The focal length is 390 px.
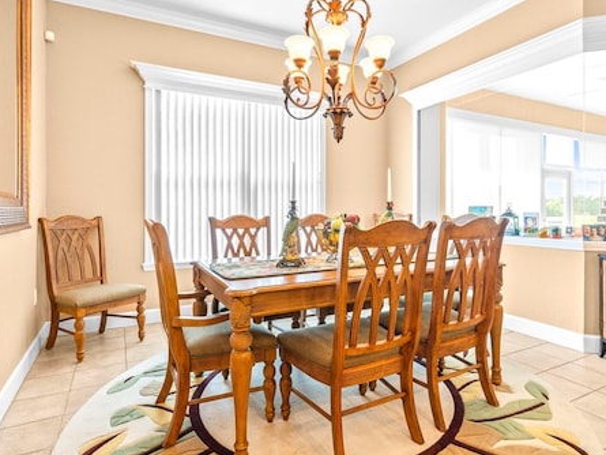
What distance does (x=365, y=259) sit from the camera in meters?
1.63

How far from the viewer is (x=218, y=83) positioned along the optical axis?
13.4 ft

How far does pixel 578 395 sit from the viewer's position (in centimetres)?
232

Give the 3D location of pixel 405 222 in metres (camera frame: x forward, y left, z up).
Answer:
(1.67, -0.44, 0.02)

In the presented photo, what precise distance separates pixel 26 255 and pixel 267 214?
7.23ft

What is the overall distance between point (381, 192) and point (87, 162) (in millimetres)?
3320

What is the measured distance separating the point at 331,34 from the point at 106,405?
2.52 metres

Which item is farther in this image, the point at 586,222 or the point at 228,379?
the point at 586,222

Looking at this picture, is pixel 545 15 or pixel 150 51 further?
pixel 150 51

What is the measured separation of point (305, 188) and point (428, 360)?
2970 mm

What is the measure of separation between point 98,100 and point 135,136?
43 cm

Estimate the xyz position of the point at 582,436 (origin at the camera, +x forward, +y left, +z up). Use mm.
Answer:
(1886, -1393, -1040)

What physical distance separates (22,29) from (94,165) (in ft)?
4.19

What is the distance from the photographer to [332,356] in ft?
5.53

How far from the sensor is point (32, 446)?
1967 mm

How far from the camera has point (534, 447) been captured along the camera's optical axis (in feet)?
5.91

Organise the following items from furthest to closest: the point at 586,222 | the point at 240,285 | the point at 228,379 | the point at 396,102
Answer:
the point at 396,102
the point at 586,222
the point at 228,379
the point at 240,285

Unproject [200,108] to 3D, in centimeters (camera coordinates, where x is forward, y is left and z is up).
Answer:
(410, 104, 123)

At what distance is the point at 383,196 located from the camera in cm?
509

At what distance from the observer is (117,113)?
3772 millimetres

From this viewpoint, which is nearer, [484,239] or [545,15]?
[484,239]

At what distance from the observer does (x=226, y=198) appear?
4234 mm

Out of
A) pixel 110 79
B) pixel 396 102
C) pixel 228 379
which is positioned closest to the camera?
pixel 228 379
